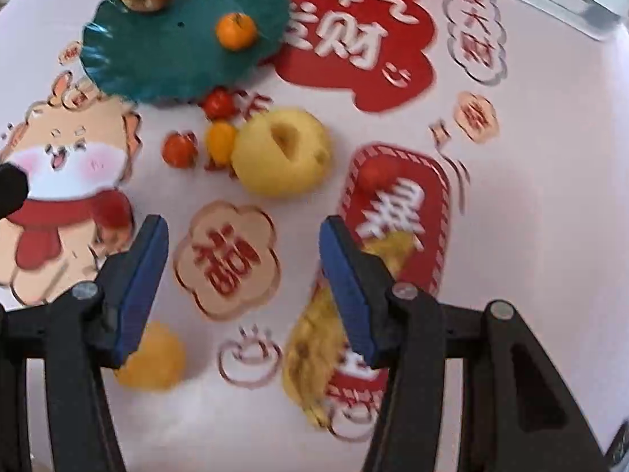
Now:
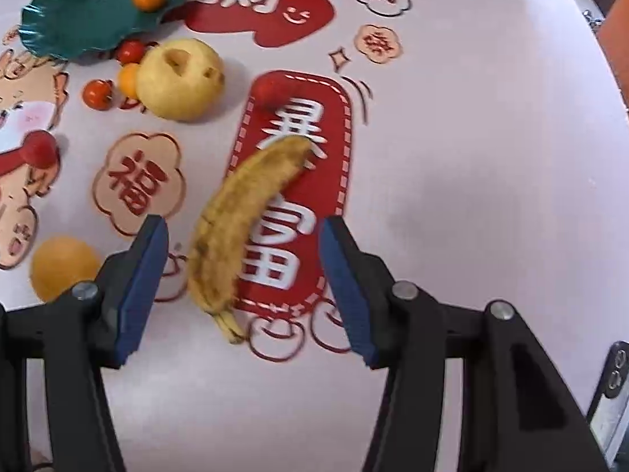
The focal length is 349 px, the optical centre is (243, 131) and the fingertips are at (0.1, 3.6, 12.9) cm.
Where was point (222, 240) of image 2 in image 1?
[322, 342]
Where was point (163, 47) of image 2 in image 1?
[265, 112]
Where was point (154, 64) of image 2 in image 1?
[257, 137]
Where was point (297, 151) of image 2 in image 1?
[404, 250]
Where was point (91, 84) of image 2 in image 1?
[172, 137]
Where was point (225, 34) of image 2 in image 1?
[321, 91]
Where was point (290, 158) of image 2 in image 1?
[396, 256]
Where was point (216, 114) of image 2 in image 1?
[314, 191]
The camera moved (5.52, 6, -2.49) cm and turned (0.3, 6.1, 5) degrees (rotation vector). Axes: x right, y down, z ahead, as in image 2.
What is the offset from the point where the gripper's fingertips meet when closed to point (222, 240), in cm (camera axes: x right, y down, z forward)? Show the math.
Same point in image 1: (322, 342)
Lens distortion: too large to triangulate
Depth by eye ≈ 21.3 cm
Right of the camera ≈ -1.4 cm
Down from the camera ≈ 6.9 cm
Offset = (right, down, depth) - fingertips = (-1.4, 6.9, 21.3) - (0.1, 3.6, 12.9) = (-1.5, 3.3, 8.4) cm
If I closed now, would that point be between the fingertips? no
